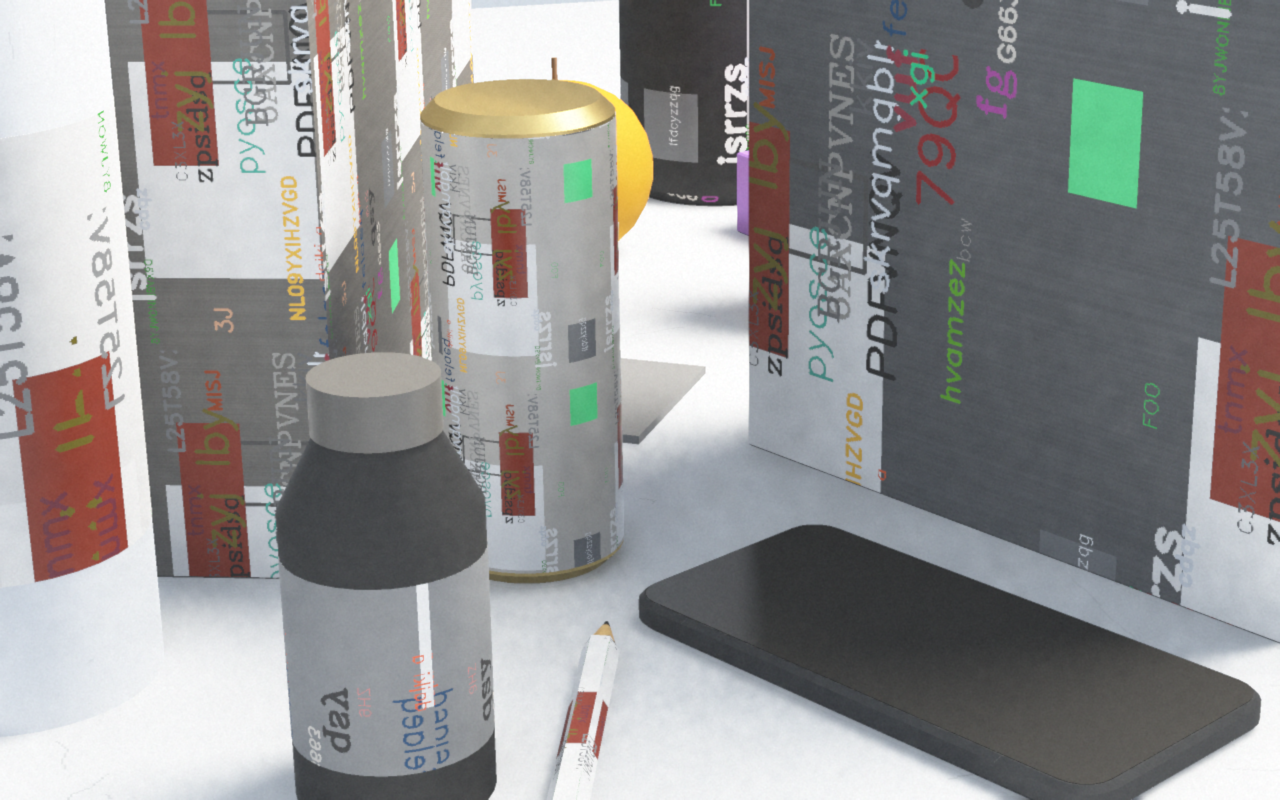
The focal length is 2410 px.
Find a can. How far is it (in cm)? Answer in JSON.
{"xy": [529, 315], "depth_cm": 64.6}
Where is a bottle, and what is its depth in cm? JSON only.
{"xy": [385, 593], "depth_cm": 52.9}
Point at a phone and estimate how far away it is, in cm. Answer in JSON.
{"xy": [954, 665], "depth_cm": 60.7}
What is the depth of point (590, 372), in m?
0.659
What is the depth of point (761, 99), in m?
0.732
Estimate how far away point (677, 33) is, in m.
1.017
